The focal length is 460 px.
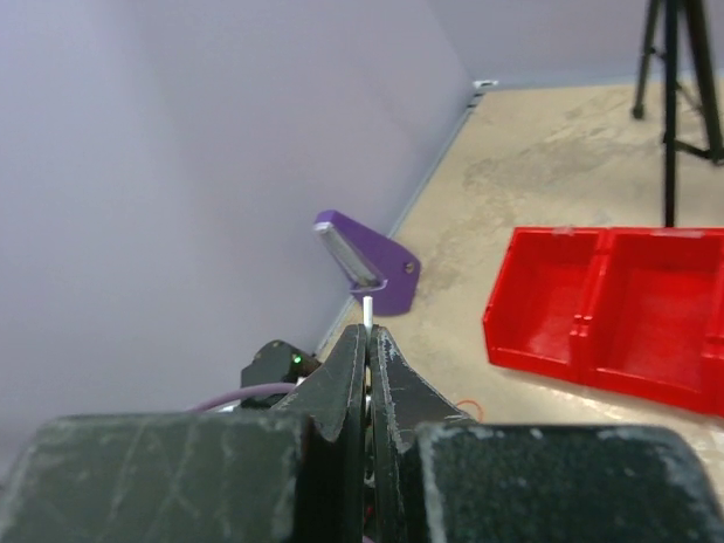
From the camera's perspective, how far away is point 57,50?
571mm

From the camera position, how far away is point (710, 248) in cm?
46.7

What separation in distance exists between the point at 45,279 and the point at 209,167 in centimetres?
27.1

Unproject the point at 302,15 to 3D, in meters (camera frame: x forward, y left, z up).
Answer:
(0.741, 0.095, 0.409)

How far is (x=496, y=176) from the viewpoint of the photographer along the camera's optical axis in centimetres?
79.5

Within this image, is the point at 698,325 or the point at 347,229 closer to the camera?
the point at 698,325

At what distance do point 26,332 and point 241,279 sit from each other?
12.01 inches

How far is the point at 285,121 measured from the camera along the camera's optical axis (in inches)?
30.20

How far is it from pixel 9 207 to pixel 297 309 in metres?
0.453

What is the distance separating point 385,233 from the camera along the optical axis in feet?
3.053

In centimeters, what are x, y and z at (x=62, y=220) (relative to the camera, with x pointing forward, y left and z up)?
(61.4, 39.6, 6.7)

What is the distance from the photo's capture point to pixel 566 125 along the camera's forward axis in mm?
753

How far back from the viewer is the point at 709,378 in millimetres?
407

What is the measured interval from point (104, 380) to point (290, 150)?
1.523 feet

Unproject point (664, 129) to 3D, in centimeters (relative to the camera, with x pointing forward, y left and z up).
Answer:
(45.3, -30.4, 14.3)

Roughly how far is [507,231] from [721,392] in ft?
1.225

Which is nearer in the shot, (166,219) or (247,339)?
(166,219)

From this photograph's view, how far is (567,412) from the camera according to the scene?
52.8 centimetres

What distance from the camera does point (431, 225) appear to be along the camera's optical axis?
839 millimetres

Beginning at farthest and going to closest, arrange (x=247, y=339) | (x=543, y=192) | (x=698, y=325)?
(x=247, y=339)
(x=543, y=192)
(x=698, y=325)

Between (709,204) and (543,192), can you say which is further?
(543,192)

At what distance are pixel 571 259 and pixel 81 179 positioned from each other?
2.162 feet

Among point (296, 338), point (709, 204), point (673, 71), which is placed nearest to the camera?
point (673, 71)
